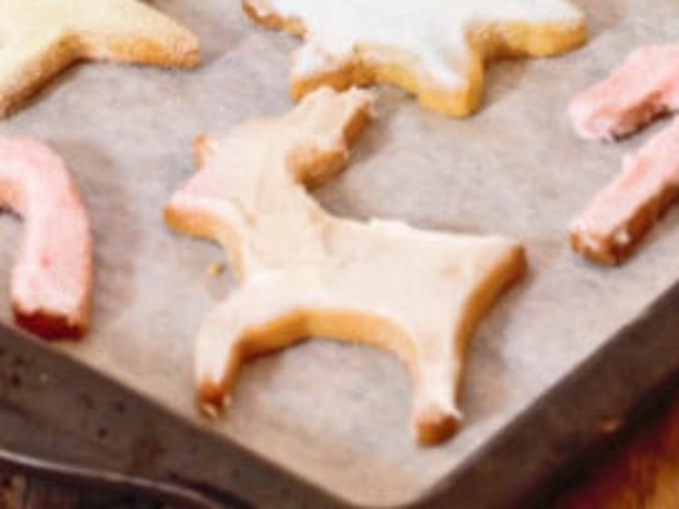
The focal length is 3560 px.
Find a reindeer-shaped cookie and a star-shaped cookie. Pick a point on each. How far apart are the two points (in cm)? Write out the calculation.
Reindeer-shaped cookie: at (330, 260), depth ≈ 84.2 cm
Star-shaped cookie: at (415, 8), depth ≈ 91.9 cm
Offset across the image ≈ 6.1 cm
Depth offset = 91.9 - 84.2 = 7.7 cm
Distance = √(offset across the image² + depth offset²) = √(6.1² + 7.7²) = 9.8 cm
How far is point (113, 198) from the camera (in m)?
0.880
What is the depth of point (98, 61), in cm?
92.2
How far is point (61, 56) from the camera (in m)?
0.914
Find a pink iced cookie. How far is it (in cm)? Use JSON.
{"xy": [660, 155], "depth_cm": 86.4}
